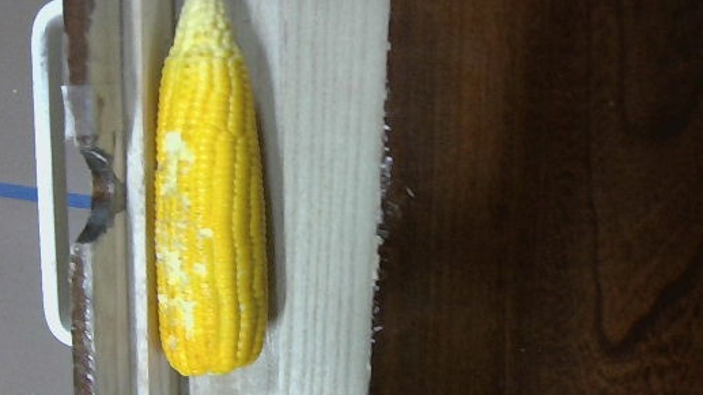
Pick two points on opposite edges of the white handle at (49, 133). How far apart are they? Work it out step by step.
Real size ≈ 16.2 cm
Edge pixels: (46, 6), (55, 335)
Size in pixels = √((55 − 46)² + (335 − 6)²) = 329 px
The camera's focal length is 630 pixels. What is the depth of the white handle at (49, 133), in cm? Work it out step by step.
Distance = focal length × real size / size in pixels = 630 × 16.2 / 329 = 31.0 cm
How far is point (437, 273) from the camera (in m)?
0.252
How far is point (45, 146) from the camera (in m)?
0.311
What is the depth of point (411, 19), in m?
0.237
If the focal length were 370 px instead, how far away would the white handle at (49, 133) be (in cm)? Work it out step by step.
Distance = focal length × real size / size in pixels = 370 × 16.2 / 329 = 18.2 cm
